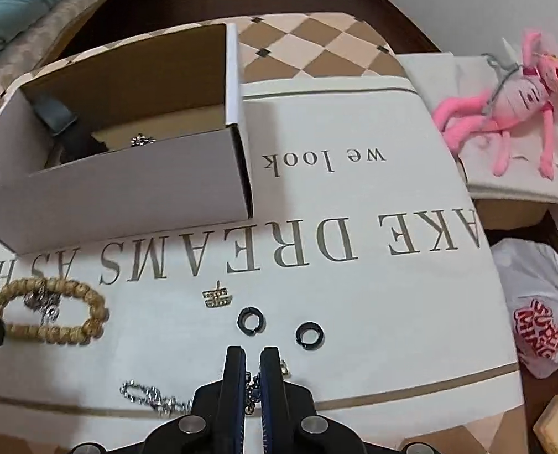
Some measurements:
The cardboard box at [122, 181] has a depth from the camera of 15.6 cm.
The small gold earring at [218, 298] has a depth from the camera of 17.4 cm.
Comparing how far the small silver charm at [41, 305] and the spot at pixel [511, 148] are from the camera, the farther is the spot at pixel [511, 148].
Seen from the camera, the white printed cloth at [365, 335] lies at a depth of 16.1 cm.
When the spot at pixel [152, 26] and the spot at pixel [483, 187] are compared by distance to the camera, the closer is the spot at pixel [483, 187].
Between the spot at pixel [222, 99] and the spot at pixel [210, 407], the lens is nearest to the spot at pixel [210, 407].
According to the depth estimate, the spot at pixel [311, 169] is 21.9 cm from the camera.
